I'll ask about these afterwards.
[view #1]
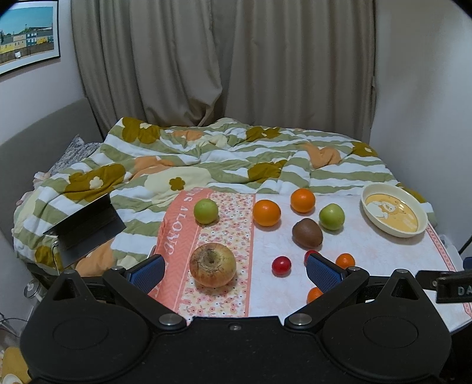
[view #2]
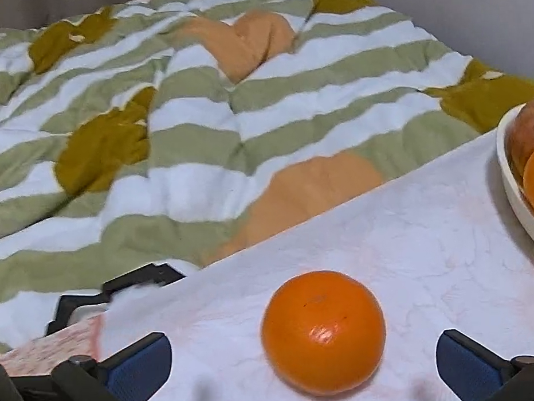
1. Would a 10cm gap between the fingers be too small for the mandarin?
no
